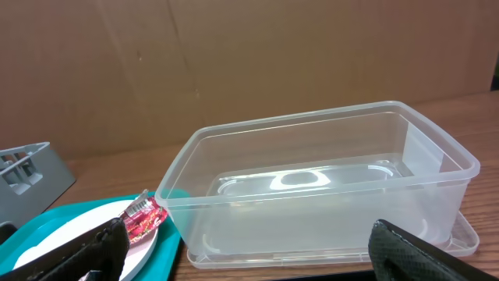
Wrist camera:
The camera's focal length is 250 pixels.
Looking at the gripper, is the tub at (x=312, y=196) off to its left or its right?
Right.
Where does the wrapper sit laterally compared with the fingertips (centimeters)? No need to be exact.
15 centimetres left.
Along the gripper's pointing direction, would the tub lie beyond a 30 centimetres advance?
No.
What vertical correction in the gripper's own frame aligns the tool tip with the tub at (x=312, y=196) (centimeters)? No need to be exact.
8 centimetres down.
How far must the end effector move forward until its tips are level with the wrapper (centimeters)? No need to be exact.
Approximately 20 centimetres.
